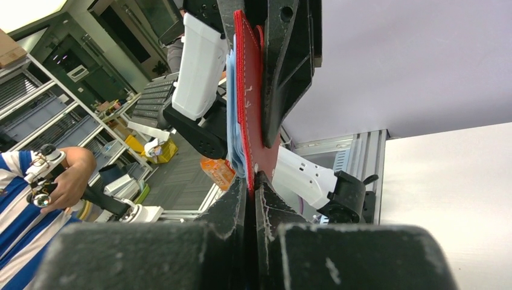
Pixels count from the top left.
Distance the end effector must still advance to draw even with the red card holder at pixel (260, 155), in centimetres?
Around 0.8 centimetres.
